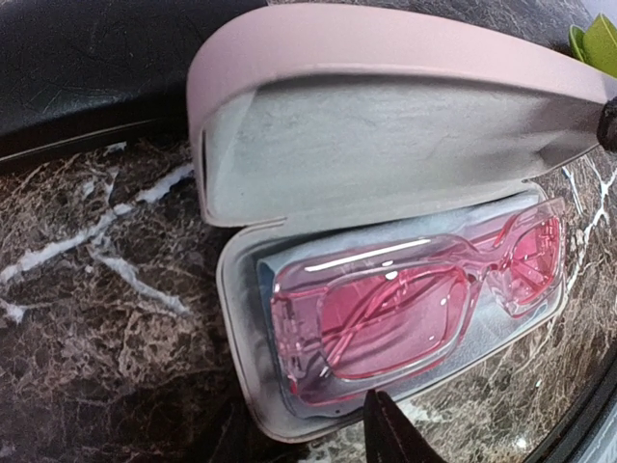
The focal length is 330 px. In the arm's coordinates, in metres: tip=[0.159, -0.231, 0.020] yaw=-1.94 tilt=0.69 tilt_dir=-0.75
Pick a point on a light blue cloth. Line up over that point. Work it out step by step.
Light blue cloth: at (262, 275)
Going straight down, the gripper lands at: (308, 408)
Error right in the image ≈ -0.015 m
Error up in the image ≈ 0.041 m
Image right, in the arm's axes = (cos(yaw), sin(yaw)) = (cos(-1.94), sin(-1.94)) = (-0.361, -0.933)
Image up, in the arm's axes = (-sin(yaw), cos(yaw)) = (0.933, -0.361)
Move = error right × image right + error up × image up = -0.015 × (-0.361, -0.933) + 0.041 × (0.933, -0.361) = (0.044, -0.001) m
New position = tip + move = (0.159, -0.231) + (0.044, -0.001) = (0.203, -0.232) m
Distance to move = √(0.044² + (-0.001)²) = 0.044 m
Lined up before the move (within 0.02 m)? 0.044 ≥ 0.02, so no
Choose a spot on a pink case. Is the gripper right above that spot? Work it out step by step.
Pink case: at (236, 357)
Going straight down, the gripper lands at: (308, 408)
Error right in the image ≈ -0.022 m
Error up in the image ≈ 0.017 m
Image right, in the arm's axes = (cos(yaw), sin(yaw)) = (cos(-1.94), sin(-1.94)) = (-0.361, -0.933)
Image up, in the arm's axes = (-sin(yaw), cos(yaw)) = (0.933, -0.361)
Move = error right × image right + error up × image up = -0.022 × (-0.361, -0.933) + 0.017 × (0.933, -0.361) = (0.024, 0.014) m
New position = tip + move = (0.159, -0.231) + (0.024, 0.014) = (0.183, -0.217) m
Distance to move = √(0.024² + 0.014²) = 0.028 m
Lined up (within 0.02 m)? 0.028 ≥ 0.02, so no
